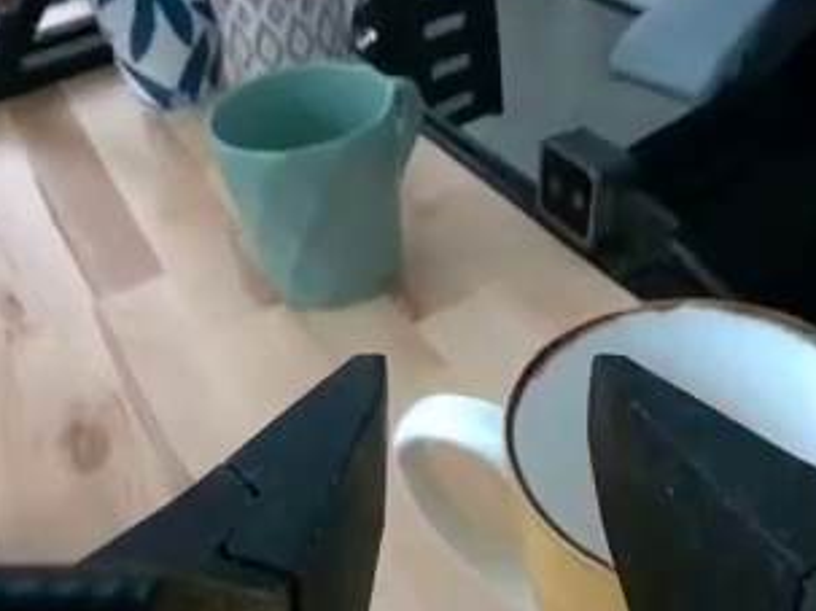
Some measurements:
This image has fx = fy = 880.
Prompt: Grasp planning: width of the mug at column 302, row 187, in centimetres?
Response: 8.1 centimetres

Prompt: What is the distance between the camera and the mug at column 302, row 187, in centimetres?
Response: 38.3 centimetres

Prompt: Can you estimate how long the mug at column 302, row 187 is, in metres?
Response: 0.121 metres

